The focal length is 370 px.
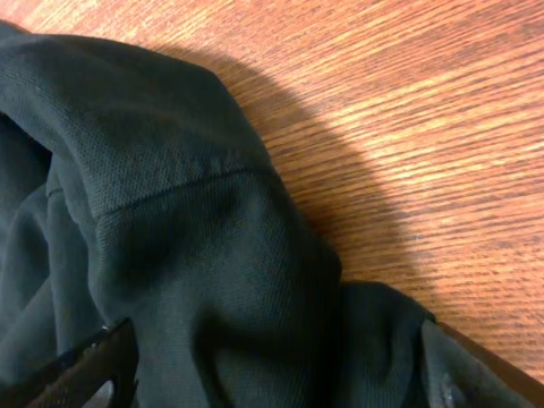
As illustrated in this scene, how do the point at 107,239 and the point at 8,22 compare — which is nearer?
the point at 107,239

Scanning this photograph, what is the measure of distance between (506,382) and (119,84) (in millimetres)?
123

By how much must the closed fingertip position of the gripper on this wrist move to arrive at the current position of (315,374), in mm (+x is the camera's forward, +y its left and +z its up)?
(0, -8, -10)

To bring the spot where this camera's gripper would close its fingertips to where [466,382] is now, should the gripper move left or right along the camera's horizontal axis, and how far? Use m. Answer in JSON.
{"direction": "right", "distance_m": 0.036}

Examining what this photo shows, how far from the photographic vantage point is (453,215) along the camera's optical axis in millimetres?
98

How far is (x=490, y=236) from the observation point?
0.304 feet

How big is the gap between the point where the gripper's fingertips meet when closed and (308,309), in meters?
0.009

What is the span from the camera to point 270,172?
0.104 meters

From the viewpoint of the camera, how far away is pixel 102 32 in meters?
0.195

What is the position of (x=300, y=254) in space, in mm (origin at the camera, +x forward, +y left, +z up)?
(97, -8, -13)

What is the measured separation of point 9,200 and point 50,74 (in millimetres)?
127

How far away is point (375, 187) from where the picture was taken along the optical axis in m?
0.110

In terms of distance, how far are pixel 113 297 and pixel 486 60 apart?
0.119 m

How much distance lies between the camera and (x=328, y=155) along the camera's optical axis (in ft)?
0.392

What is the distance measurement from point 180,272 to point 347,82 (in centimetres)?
7.8

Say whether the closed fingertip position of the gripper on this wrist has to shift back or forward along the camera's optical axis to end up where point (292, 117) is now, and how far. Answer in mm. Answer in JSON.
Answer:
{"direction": "forward", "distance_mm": 33}

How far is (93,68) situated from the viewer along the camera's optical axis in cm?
11.6

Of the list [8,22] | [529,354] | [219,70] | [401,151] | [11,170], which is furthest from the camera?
[8,22]

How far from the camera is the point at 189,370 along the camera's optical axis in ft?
0.314

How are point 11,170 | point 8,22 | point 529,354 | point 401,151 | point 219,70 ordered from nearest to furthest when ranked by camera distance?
1. point 529,354
2. point 401,151
3. point 219,70
4. point 11,170
5. point 8,22

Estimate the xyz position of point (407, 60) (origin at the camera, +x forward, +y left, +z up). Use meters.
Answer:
(0.107, -0.040, 0.043)

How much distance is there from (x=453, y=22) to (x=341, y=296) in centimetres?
8.5

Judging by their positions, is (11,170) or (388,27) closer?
(388,27)

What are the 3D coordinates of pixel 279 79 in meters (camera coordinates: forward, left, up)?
(0.132, -0.003, 0.045)

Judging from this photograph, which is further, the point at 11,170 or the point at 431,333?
the point at 11,170

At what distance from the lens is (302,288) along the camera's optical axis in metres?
0.095

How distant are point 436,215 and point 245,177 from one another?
54 millimetres
